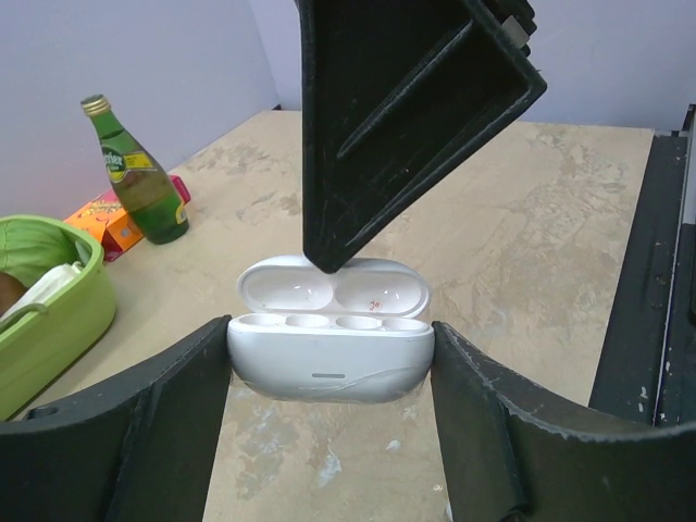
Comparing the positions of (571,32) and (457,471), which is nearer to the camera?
(457,471)

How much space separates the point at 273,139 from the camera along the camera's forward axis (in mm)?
759

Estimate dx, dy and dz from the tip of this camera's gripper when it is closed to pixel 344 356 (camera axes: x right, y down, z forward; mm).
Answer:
(5, 3, -21)

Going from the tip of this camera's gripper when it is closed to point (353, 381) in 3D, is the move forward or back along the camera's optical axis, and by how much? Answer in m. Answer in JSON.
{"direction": "back", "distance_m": 0.020}

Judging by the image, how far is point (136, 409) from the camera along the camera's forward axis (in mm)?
80

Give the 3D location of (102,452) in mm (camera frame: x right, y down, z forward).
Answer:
(-42, 31, 69)

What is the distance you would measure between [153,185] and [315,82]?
0.472 m

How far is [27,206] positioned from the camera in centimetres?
57.4

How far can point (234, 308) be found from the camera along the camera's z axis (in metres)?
0.436

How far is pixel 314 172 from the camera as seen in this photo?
0.120 meters

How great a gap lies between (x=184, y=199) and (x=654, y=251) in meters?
0.592

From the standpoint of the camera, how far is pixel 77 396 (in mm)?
83

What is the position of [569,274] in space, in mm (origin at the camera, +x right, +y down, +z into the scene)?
(195, 9, 383)

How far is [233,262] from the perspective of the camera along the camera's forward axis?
497mm

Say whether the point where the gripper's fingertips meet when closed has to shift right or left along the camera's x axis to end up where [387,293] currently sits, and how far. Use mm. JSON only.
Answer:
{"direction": "right", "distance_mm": 19}

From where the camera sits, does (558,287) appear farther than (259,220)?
No

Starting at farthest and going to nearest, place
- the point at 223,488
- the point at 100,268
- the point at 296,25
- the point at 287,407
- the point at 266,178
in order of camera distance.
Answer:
the point at 296,25 > the point at 266,178 > the point at 100,268 > the point at 287,407 > the point at 223,488

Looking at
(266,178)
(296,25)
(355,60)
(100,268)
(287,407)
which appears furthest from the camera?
(296,25)

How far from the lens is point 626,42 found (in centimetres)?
53.8

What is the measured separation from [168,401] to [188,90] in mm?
774

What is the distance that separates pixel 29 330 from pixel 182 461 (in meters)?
0.348

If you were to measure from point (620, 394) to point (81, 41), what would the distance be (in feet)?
2.470

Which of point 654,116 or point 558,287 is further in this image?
point 654,116

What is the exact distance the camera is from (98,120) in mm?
466

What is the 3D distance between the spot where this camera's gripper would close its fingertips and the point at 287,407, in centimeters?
21.1

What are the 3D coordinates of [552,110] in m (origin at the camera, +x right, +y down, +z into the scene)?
(0.299, -0.232, 0.634)
